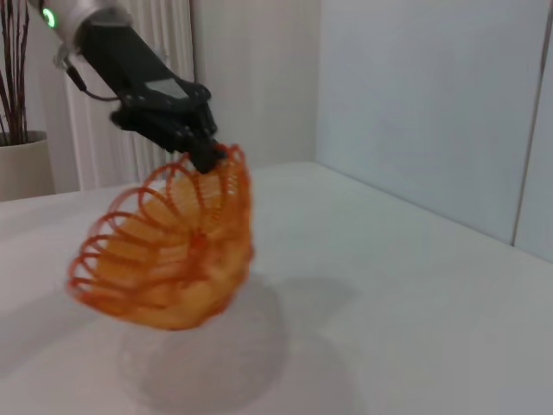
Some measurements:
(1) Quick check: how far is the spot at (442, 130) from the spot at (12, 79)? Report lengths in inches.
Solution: 69 inches
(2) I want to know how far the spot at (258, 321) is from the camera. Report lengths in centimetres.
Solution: 44 centimetres
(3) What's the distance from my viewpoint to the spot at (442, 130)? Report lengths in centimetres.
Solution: 64 centimetres
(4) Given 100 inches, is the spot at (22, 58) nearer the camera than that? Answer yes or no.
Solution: yes
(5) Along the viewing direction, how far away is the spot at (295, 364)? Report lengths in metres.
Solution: 0.38 metres
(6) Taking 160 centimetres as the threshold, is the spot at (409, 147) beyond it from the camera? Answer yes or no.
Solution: no
